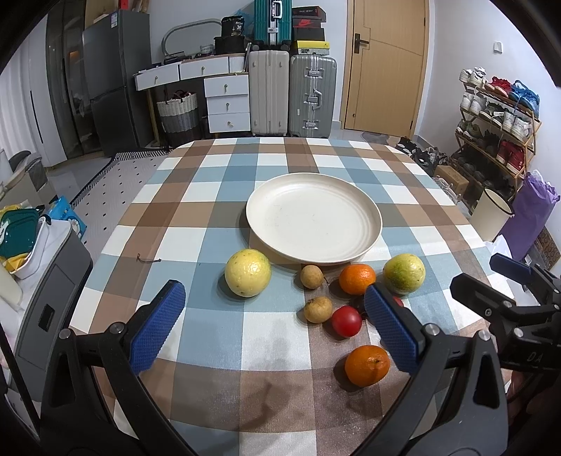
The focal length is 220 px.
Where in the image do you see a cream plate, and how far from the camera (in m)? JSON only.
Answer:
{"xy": [364, 228], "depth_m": 0.304}

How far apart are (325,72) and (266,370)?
1.838 m

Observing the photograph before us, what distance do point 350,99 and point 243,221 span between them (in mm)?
2448

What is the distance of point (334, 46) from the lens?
1.686 m

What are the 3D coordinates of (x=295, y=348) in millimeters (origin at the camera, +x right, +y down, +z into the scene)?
(20, 125, 183)

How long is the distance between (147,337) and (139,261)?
23.7 cm

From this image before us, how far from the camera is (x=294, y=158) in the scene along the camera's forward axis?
49.1 centimetres

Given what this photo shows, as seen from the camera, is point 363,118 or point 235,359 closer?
point 235,359

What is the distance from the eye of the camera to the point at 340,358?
0.566 feet

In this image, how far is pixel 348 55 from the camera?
1742 mm

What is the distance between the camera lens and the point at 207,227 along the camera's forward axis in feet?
1.025

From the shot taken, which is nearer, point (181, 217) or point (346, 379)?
point (346, 379)

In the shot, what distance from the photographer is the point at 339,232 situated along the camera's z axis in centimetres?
30.1

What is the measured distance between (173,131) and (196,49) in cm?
102.4

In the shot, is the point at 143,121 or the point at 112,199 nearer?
the point at 112,199

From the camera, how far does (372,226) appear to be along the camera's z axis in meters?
0.297

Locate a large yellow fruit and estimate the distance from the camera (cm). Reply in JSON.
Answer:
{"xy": [248, 272], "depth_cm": 20.3}

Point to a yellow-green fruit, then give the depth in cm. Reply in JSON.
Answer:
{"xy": [404, 273], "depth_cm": 19.9}

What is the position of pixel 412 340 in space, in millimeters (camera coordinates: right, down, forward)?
(52, 45, 59)

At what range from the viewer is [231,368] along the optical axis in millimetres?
166

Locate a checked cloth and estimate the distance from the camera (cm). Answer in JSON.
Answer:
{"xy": [210, 228], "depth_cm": 31.1}
